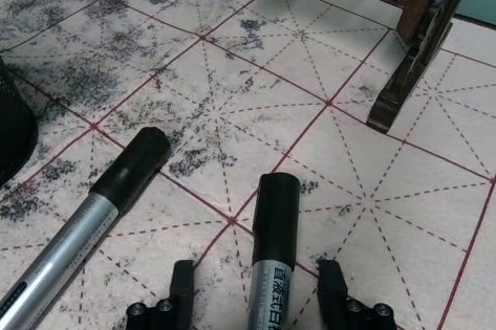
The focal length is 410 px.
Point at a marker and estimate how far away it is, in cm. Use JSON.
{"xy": [115, 192], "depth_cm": 19.7}
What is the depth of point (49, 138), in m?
0.23
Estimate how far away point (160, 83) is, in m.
0.26
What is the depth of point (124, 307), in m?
0.18
